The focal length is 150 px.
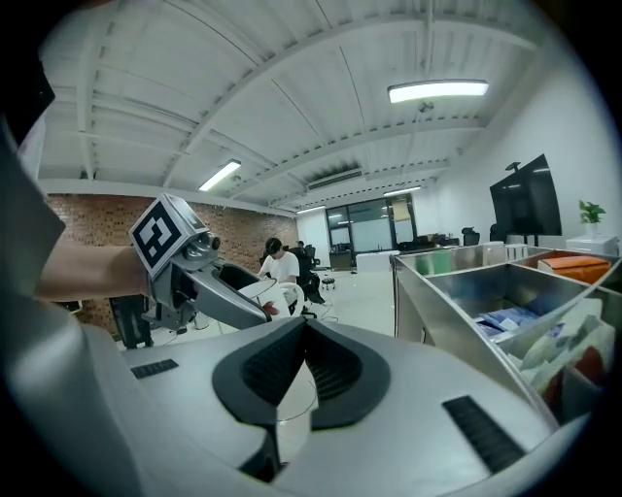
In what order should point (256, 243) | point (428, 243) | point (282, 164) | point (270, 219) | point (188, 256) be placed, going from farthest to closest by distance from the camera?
1. point (270, 219)
2. point (256, 243)
3. point (282, 164)
4. point (428, 243)
5. point (188, 256)

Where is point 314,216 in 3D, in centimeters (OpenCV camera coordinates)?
(26.5, -101.8, 484.4)

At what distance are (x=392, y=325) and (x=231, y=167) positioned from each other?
3.129 meters

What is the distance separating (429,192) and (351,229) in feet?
9.080

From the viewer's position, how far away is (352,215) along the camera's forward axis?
14.902 feet

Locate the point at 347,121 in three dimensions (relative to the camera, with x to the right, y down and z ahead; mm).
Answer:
(611, -1875, 1751)

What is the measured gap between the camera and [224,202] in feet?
11.174

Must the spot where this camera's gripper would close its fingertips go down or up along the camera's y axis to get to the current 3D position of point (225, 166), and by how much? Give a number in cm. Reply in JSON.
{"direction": "up", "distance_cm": 124.0}

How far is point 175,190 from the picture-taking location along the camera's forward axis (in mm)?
2409

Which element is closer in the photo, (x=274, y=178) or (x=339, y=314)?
(x=339, y=314)

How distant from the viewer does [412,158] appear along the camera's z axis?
2717 millimetres

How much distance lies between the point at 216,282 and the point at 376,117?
8.869ft

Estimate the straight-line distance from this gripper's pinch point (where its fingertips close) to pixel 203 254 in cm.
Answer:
14.4

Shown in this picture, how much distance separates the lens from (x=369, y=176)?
11.659ft

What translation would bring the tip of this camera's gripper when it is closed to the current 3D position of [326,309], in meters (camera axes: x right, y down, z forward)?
(0.351, 1.035, 2.341)

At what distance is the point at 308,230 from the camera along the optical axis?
4.976 m

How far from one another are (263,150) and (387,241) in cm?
409.6

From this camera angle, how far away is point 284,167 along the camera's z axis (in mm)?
2734

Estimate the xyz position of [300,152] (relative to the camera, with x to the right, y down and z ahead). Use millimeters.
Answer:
(-106, -1782, 2486)

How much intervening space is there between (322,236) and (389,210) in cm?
228.3

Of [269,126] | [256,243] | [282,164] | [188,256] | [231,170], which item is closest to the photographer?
[188,256]

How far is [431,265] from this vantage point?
0.450 meters

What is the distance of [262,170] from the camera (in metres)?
2.880

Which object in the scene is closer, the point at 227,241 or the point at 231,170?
the point at 231,170

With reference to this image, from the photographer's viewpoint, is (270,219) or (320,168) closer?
(320,168)

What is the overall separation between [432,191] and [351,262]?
348.7 centimetres

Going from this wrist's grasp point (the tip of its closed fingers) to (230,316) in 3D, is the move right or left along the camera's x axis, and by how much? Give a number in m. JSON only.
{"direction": "left", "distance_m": 0.074}
